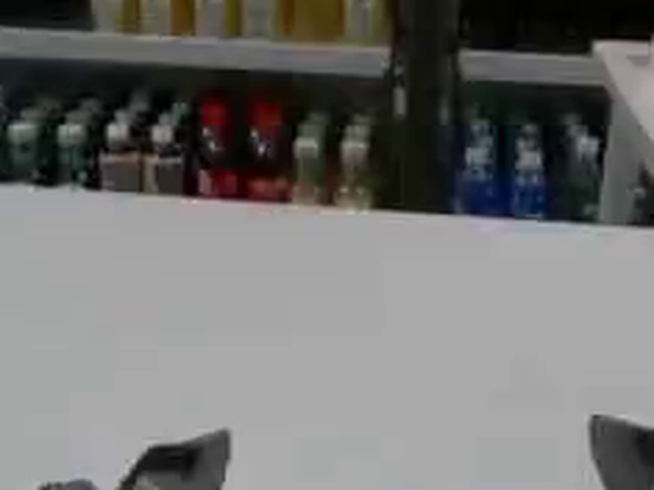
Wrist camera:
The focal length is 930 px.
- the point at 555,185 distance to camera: 1.4 m
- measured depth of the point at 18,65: 1.6 m
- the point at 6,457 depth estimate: 0.4 m
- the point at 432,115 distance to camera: 1.2 m
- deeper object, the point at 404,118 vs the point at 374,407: The point at 404,118
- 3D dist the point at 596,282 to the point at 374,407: 0.2 m
